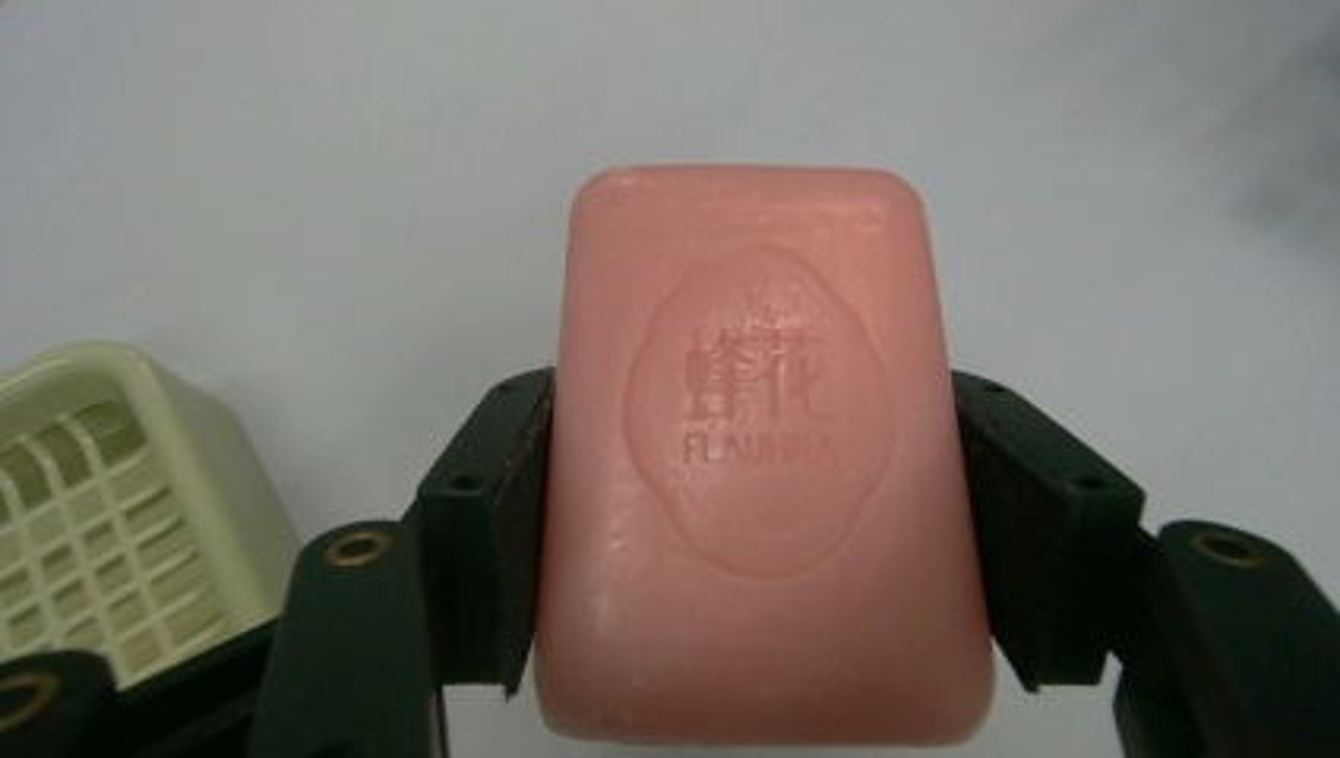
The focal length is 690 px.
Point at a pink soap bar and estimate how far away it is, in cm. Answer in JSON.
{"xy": [766, 614], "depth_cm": 6.7}
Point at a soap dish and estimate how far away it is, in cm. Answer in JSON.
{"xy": [146, 529], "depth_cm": 15.3}
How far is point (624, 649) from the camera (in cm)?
6.7
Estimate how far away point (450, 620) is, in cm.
6.8
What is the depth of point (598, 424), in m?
0.075
